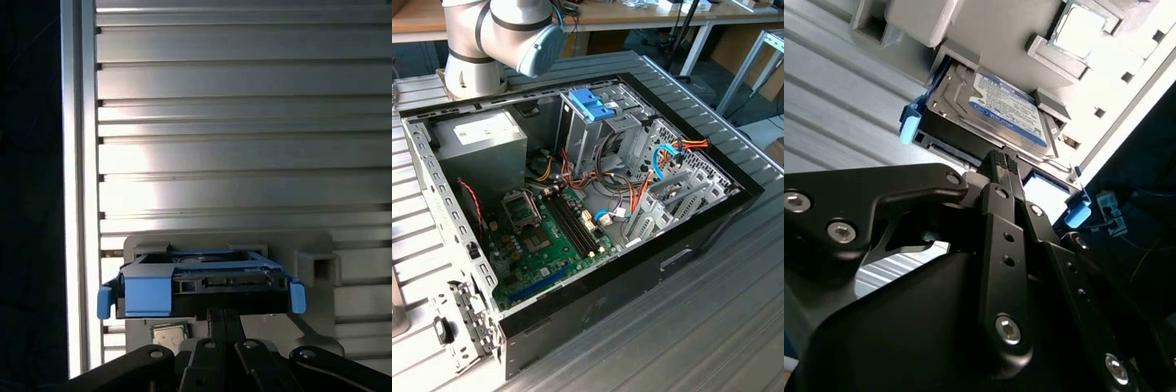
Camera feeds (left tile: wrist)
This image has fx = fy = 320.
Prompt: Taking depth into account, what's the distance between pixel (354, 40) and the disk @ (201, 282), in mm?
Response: About 325 millimeters, straight-line.

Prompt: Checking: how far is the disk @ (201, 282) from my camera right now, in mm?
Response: Roughly 186 millimeters from the viewpoint.

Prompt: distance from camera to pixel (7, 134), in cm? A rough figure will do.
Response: 116 centimeters from the camera.

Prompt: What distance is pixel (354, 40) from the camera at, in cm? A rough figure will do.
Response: About 35 centimeters.

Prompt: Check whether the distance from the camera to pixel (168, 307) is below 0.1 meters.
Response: No

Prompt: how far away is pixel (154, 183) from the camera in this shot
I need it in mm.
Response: The depth is 343 millimeters.

